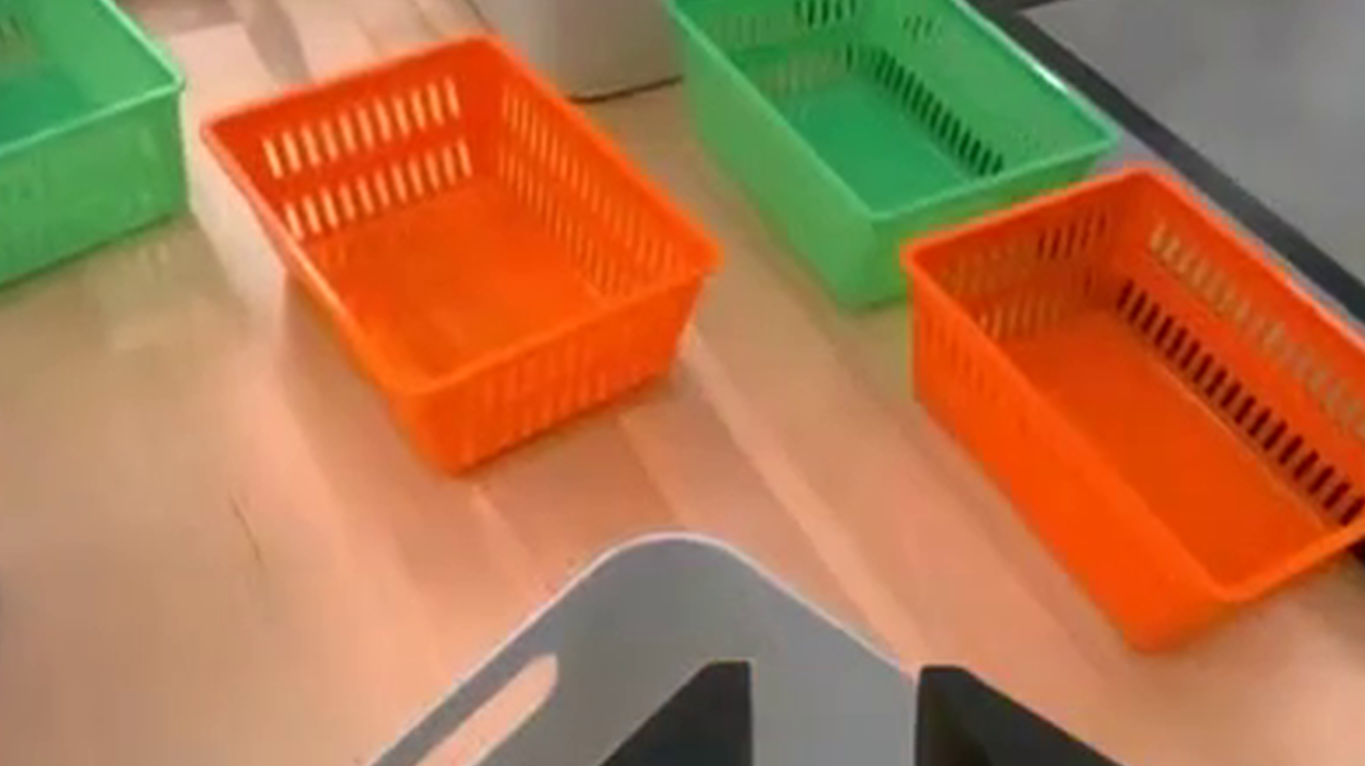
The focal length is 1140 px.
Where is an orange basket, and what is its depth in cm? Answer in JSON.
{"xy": [1202, 438], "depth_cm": 39.3}
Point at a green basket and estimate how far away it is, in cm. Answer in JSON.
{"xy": [883, 117], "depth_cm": 48.8}
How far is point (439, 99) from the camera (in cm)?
42.3
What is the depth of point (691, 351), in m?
0.408
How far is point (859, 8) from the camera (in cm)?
48.3
